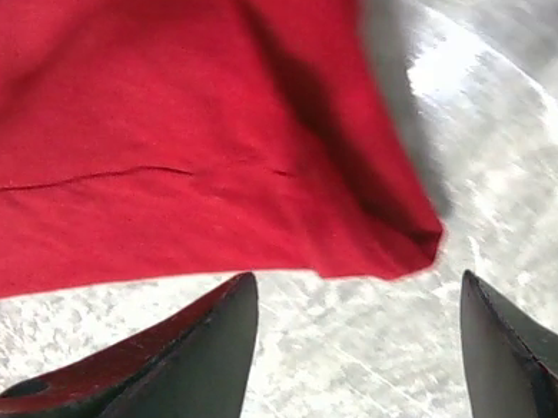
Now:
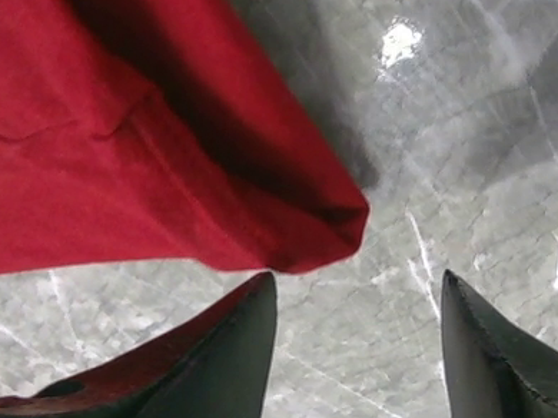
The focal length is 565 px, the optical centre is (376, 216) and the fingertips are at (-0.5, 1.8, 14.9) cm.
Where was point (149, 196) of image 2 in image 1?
[294, 214]
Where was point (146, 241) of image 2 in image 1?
[262, 254]
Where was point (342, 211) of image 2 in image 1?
[425, 234]
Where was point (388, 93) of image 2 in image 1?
[466, 147]
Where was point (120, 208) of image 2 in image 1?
[252, 227]
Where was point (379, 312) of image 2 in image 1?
[437, 320]
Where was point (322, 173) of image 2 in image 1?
[414, 204]
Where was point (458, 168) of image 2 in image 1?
[513, 203]
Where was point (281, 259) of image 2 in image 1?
[384, 270]
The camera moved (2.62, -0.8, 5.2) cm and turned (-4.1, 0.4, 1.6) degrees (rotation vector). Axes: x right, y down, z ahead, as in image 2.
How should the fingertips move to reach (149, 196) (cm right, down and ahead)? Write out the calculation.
In image 1: (294, 214)
Lens distortion: small
Corrected for the turn = (294, 214) rotated by (4.1, -0.4, -1.6) degrees = (289, 176)
Parallax in x = 289 - 149 = 140 px
Pixels from centre = 289 - 376 = -87 px
Depth = (focal length * move right - pixels from centre * move ahead) / parallax = (565 * 2.62 - (-87) * 5.2) / 140 = (1480.3 - (-452.4)) / 140 = 1932.7 / 140 = 13.8 cm
Right of the camera = (x - centre x) * depth / focal length = (149 - 376) * 13.8 / 565 = -5.5 cm
Down from the camera = (y - centre y) * depth / focal length = (196 - 216) * 13.8 / 565 = -0.5 cm
Offset = (right, down, depth) - fingertips = (-5.5, -0.5, 13.8) - (-0.5, 1.8, 14.9) = (-5.0, -2.3, -1.1) cm
Is that point where the fingertips would close? no
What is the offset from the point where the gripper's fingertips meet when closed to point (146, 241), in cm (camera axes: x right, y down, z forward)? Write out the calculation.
In image 1: (262, 254)
Lens distortion: small
Corrected for the turn = (262, 254) rotated by (4.1, -0.4, -1.6) degrees = (259, 217)
Parallax in x = 259 - 146 = 113 px
Pixels from centre = 259 - 376 = -117 px
Depth = (focal length * move right - pixels from centre * move ahead) / parallax = (565 * 2.62 - (-117) * 5.2) / 113 = (1480.3 - (-608.4)) / 113 = 2088.7 / 113 = 18.5 cm
Right of the camera = (x - centre x) * depth / focal length = (146 - 376) * 18.5 / 565 = -7.5 cm
Down from the camera = (y - centre y) * depth / focal length = (241 - 216) * 18.5 / 565 = 0.8 cm
Offset = (right, down, depth) - fingertips = (-7.5, 0.8, 18.5) - (-0.5, 1.8, 14.9) = (-7.0, -1.0, 3.6) cm
Is that point where the fingertips would close? no
